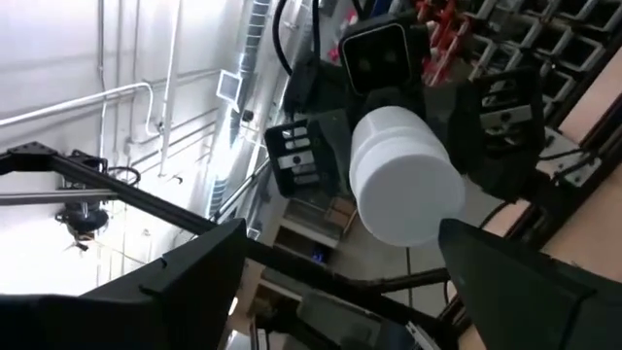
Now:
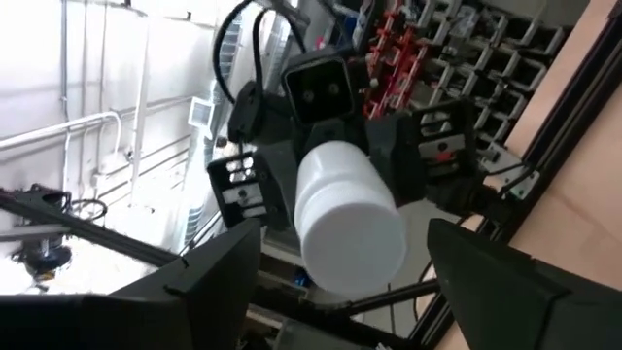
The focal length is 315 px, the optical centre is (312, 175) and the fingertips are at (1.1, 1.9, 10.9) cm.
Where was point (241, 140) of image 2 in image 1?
[295, 109]
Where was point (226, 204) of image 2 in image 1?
[281, 170]
